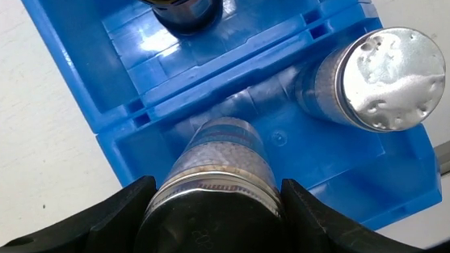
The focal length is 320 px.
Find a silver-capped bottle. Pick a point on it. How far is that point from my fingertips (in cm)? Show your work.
Where the fingertips would meet: pixel (217, 185), depth ≈ 14.9 cm
Silver-capped bottle: pixel (381, 83), depth ≈ 17.4 cm
Ahead = object depth − fingertip depth = 17.4 − 14.9 = 2.5 cm
Right of the fingertips ≈ 9.0 cm
Down from the fingertips ≈ -5.3 cm
Total distance = √(ahead² + right² + down²) = √(2.5² + 9.0² + (-5.3)²) = 10.7 cm
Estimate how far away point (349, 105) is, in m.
0.18
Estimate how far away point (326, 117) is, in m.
0.24
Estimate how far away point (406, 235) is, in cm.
34.0
